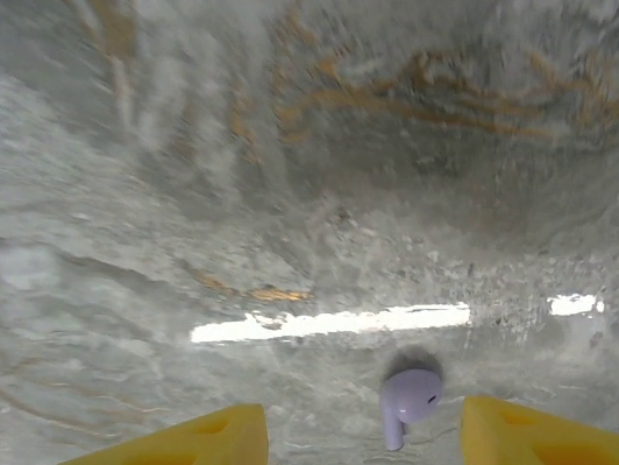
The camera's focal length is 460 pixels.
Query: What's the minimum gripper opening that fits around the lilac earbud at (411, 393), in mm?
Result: about 14mm
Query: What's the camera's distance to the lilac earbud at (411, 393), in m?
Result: about 0.13m
